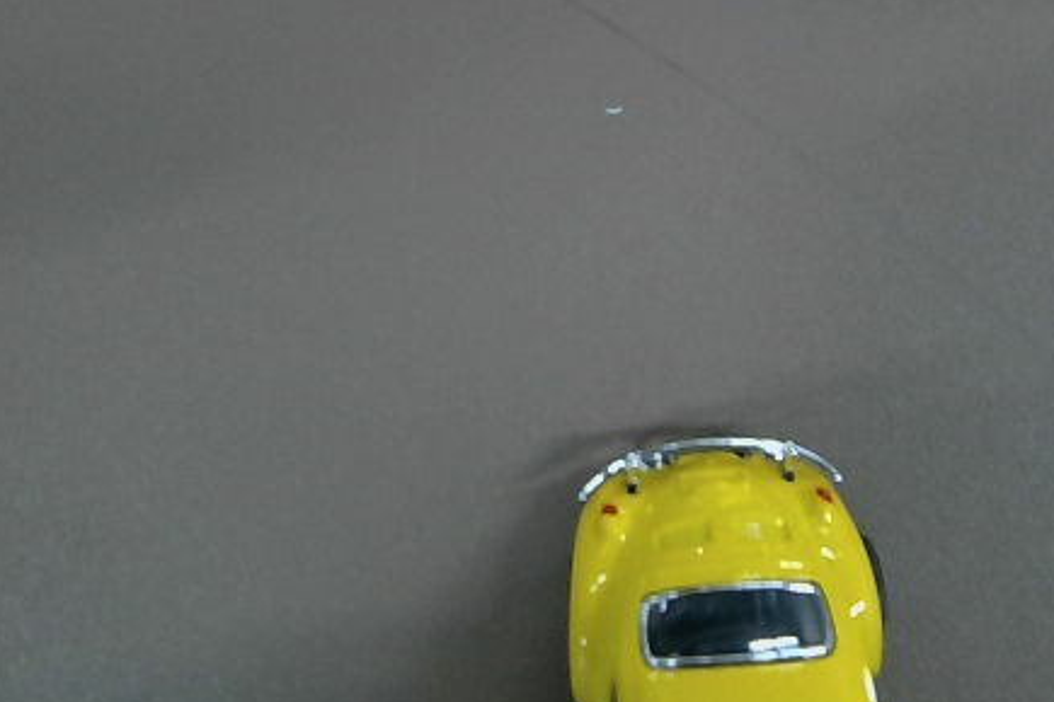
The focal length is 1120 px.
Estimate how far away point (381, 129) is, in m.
0.198
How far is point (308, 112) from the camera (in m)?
0.198
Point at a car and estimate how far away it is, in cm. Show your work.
Location: (728, 633)
Opposite edges: (569, 632), (882, 621)
Apparent size = √((882 - 569)² + (632 - 621)²) = 313 px
Physical size ≈ 4.1 cm
Distance from the camera = focal length · physical size / apparent size = 1120 · 4.1 / 313 = 14.7 cm
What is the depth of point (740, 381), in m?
0.190
